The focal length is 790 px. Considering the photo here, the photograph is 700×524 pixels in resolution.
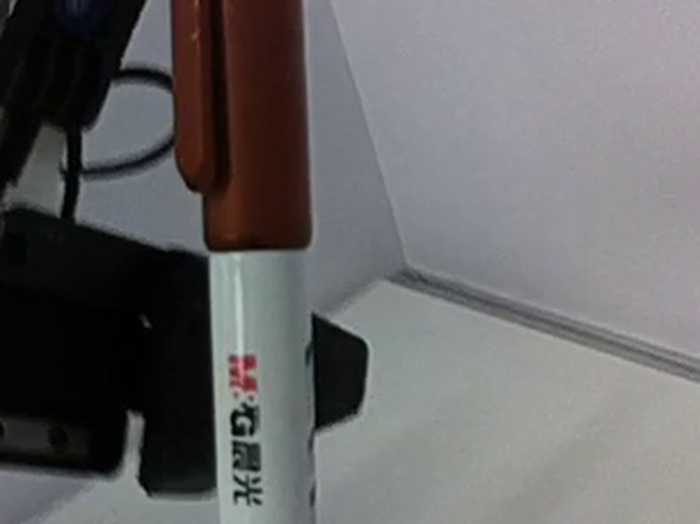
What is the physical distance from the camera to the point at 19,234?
0.178 meters

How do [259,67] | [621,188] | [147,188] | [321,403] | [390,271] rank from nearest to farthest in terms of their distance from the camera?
[259,67] → [321,403] → [621,188] → [147,188] → [390,271]

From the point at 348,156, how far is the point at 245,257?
811 mm

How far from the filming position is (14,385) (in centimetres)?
18.4

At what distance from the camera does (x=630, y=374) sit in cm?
66.2

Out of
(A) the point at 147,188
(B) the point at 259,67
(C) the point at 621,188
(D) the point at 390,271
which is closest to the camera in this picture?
(B) the point at 259,67

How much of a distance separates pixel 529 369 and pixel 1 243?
0.594 metres

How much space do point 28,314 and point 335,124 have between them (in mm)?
693

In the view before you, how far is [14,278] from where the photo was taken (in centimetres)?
17.8

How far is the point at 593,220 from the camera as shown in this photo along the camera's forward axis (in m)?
0.695

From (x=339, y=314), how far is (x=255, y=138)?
0.806 m

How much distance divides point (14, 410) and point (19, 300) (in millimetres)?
28

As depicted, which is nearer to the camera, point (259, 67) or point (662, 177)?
point (259, 67)

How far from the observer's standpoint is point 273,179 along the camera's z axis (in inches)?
2.90

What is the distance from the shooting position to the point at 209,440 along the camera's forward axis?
19.1cm

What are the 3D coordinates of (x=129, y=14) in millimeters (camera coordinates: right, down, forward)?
(-56, -64, 191)

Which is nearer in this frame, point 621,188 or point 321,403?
point 321,403

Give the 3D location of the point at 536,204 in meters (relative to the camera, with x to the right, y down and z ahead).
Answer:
(0.179, -0.054, 0.743)

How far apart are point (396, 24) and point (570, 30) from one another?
0.674ft

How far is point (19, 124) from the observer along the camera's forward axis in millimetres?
185

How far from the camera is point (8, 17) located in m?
0.171

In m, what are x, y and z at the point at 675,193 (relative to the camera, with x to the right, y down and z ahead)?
(0.267, -0.055, 0.608)

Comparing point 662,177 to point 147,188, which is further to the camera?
point 147,188
